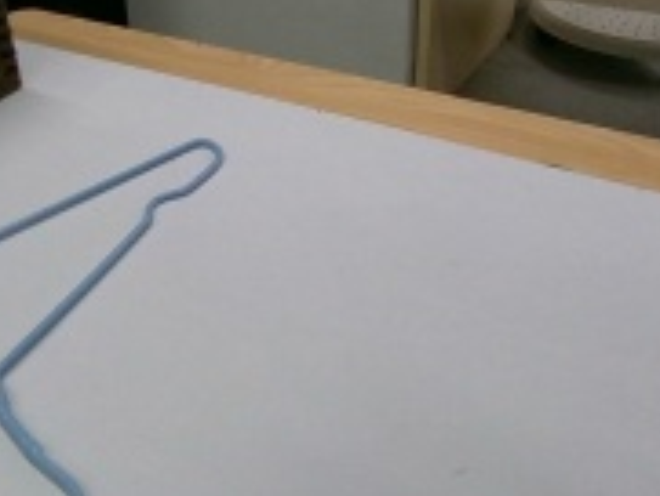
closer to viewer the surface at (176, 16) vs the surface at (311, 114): The surface at (311, 114)
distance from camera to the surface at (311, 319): 0.361 m
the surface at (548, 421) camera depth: 0.314 m
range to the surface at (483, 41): 1.875 m
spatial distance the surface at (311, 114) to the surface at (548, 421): 0.270 m
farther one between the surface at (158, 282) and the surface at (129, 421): The surface at (158, 282)
